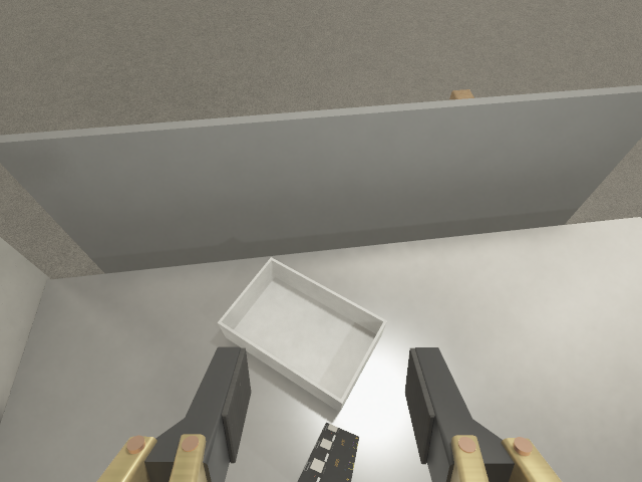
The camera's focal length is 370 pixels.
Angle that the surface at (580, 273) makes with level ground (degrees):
0
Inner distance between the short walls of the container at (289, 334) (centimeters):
22.5
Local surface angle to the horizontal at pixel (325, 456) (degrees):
62
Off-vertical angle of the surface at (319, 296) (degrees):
1
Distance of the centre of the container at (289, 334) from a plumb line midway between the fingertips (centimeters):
20.0
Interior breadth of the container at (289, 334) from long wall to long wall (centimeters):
13.9
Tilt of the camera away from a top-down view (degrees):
35
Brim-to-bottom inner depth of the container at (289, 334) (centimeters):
6.3
